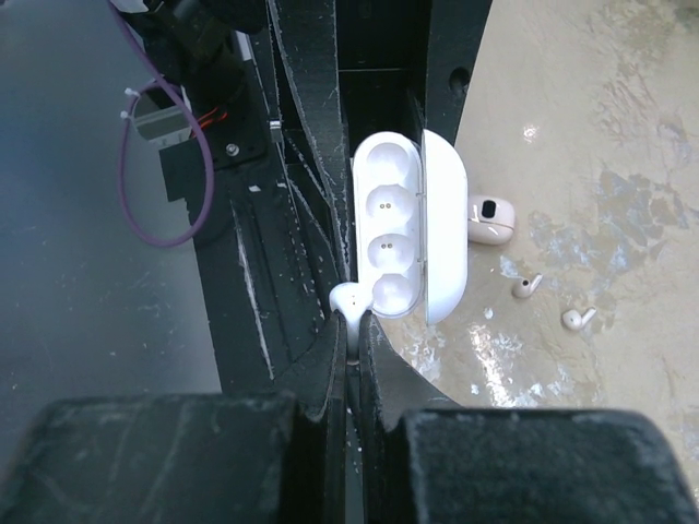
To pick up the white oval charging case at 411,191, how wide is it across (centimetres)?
Somewhere near 3.8 cm.

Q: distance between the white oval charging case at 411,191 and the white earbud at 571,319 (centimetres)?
Just about 29.2 cm.

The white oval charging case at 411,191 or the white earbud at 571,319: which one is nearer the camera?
It looks like the white oval charging case is nearer.

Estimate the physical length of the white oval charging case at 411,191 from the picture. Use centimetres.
About 5.9 cm, I think.

